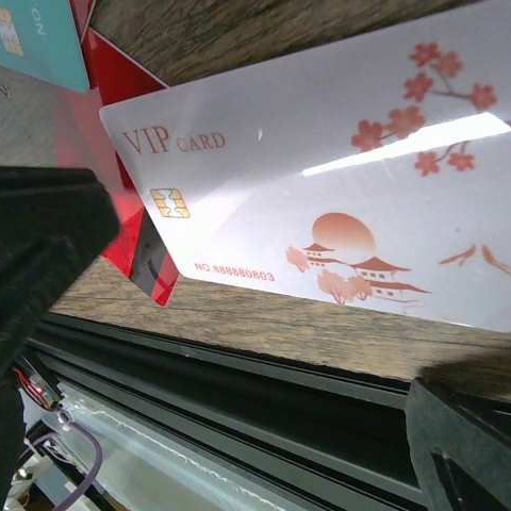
Question: gripper needs to line up with the teal VIP card at [27, 36]. which way should it move sideways, left or right?
Answer: left

Question: is the white card at [349, 172] left or right of the teal VIP card at [27, 36] in this picture?
Answer: right

Question: Should the gripper move down or up in the image to line up with the white card at [349, 172]?
Answer: up

Question: In this photo, which way must the teal VIP card at [27, 36] travel vertically to reach the white card at [349, 172]: up or down?
Answer: down

Question: Is it true that advancing the gripper 4 inches would make its fingertips overshoot the teal VIP card at [27, 36]? Reply YES or NO.
Answer: YES

